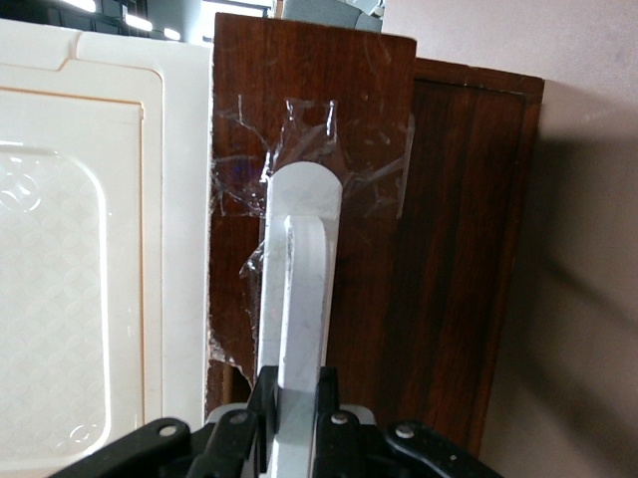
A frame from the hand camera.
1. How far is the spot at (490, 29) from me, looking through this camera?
0.31 meters
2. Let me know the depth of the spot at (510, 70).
0.28 meters
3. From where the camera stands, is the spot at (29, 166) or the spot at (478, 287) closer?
The spot at (29, 166)
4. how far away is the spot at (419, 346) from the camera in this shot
0.27 meters
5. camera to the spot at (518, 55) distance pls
0.28 meters
